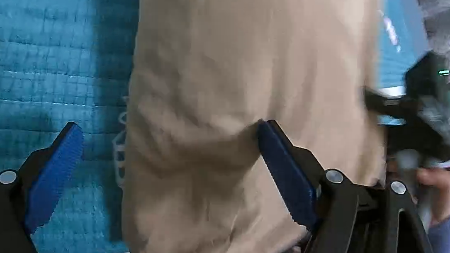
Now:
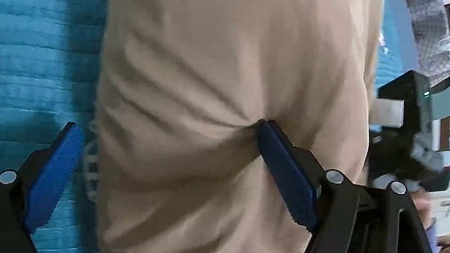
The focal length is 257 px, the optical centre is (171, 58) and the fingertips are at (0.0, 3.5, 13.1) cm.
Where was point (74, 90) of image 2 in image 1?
[104, 86]
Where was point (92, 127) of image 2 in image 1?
[122, 118]
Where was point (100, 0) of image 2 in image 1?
[129, 6]
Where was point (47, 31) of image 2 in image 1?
[81, 33]
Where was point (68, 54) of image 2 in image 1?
[100, 54]
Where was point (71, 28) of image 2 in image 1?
[102, 31]
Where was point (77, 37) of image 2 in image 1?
[109, 39]
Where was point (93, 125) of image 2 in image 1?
[123, 117]
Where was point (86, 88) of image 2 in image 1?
[116, 84]
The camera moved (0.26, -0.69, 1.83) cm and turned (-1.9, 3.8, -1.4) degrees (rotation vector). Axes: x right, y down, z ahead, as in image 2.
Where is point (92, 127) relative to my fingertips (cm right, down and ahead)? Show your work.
In image 1: (122, 118)
Lens distortion: small
Corrected for the turn = (122, 118) rotated by (1.9, -3.8, 1.4) degrees = (103, 108)
Shift in y = 108 − 127 = -19 px
Pixels from centre = 108 − 58 = 50 px
Depth = (focal length × move down − pixels from centre × move ahead) / shift = (257 × (-0.69) − 50 × 1.83) / (-19) = (-177.33 − 91.5) / (-19) = -268.83 / (-19) = 14.1 cm
Right of the camera ≈ -4.6 cm
Down from the camera ≈ 4.0 cm
Offset = (right, down, depth) − fingertips = (-4.6, 4.0, 14.1) − (0.0, 3.5, 13.1) = (-4.6, 0.5, 1.0) cm
If I closed now, would that point be between the fingertips? maybe
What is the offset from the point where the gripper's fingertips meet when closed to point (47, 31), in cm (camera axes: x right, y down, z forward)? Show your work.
In image 1: (81, 33)
Lens distortion: too large to triangulate
Estimated depth ≈ 13.6 cm
Right of the camera ≈ -7.2 cm
Down from the camera ≈ -1.6 cm
Offset = (right, down, depth) − fingertips = (-7.2, -1.6, 13.6) − (0.0, 3.5, 13.1) = (-7.2, -5.1, 0.5) cm
If I closed now, would that point be between the fingertips? no
